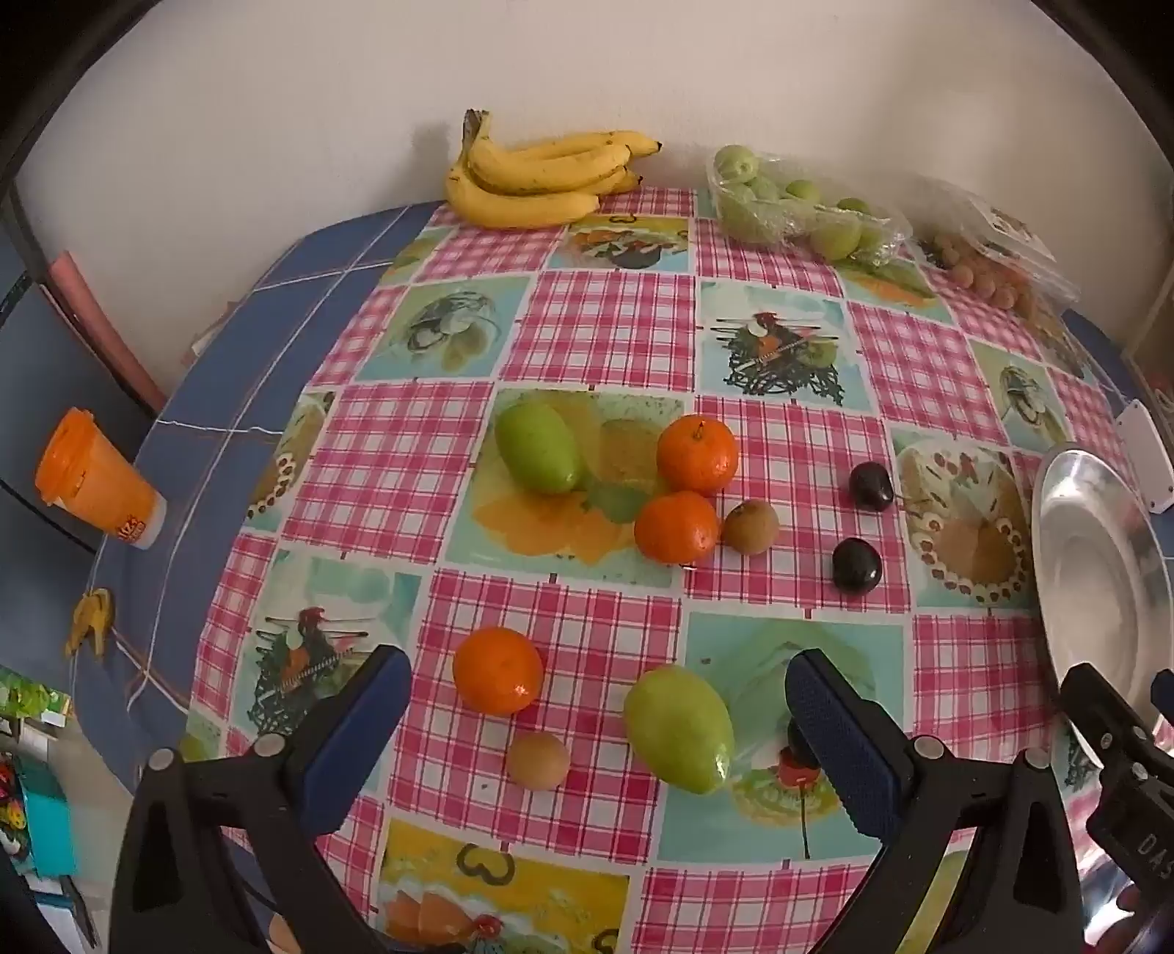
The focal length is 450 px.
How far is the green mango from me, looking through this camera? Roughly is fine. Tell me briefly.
211 mm.
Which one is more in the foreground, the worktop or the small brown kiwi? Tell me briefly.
That's the small brown kiwi.
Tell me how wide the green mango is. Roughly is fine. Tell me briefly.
Somewhere near 36 mm.
